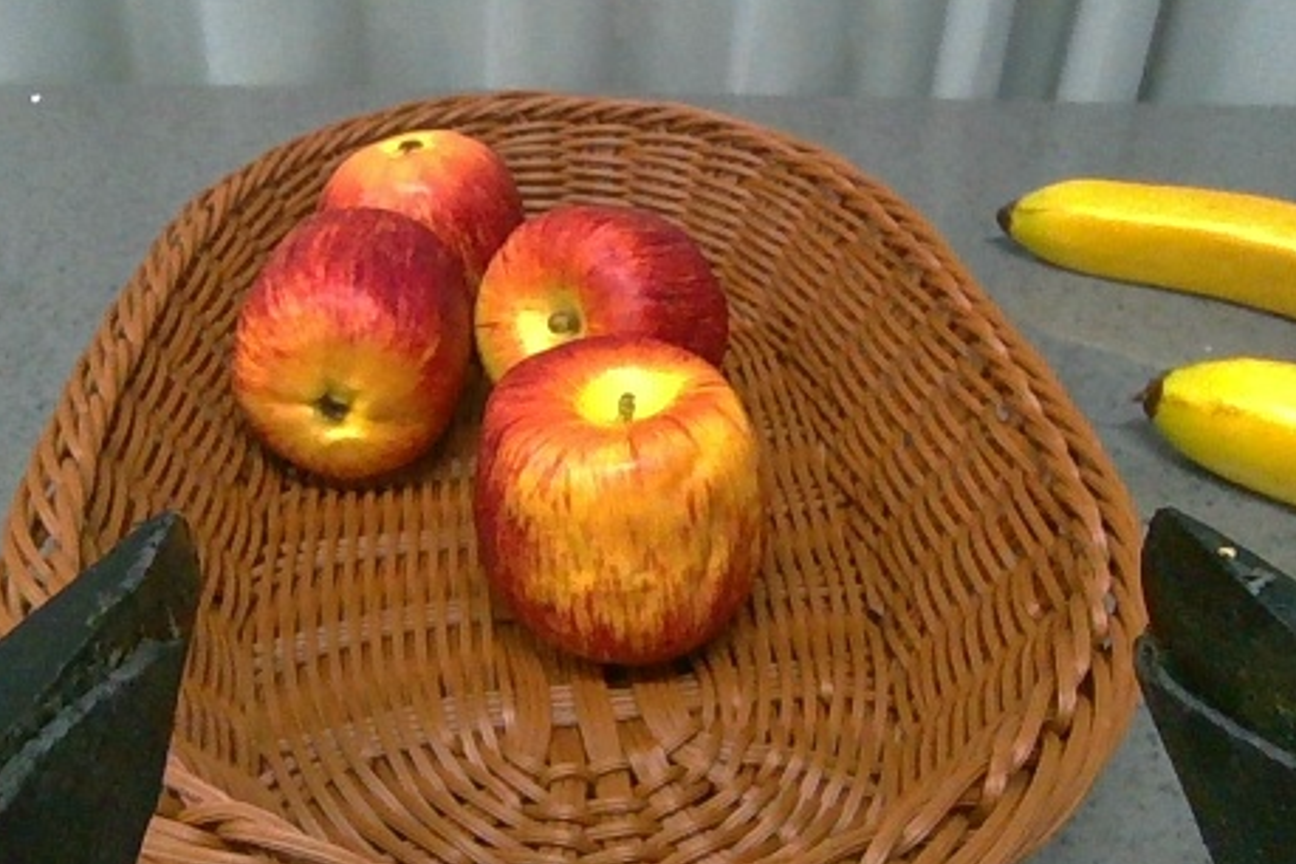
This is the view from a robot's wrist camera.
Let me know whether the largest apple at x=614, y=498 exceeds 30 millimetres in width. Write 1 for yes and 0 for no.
1
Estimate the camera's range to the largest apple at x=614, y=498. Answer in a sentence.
The largest apple at x=614, y=498 sits 23.8 centimetres from the camera.
